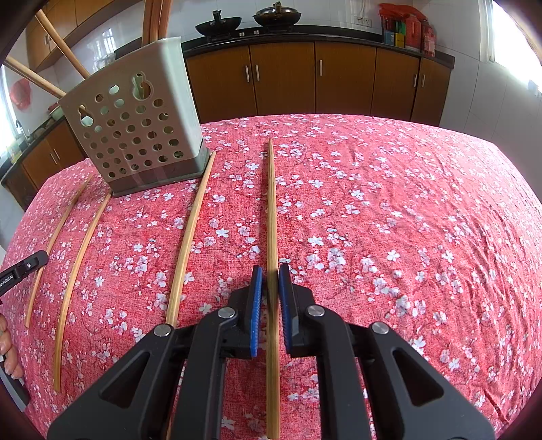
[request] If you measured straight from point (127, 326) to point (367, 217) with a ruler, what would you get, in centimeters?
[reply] 20 cm
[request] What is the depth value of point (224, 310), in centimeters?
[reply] 8 cm
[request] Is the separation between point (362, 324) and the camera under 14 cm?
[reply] Yep
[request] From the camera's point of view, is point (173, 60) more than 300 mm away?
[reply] Nope
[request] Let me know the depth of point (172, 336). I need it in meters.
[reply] 0.06 m
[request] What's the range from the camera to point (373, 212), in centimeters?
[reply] 16 cm
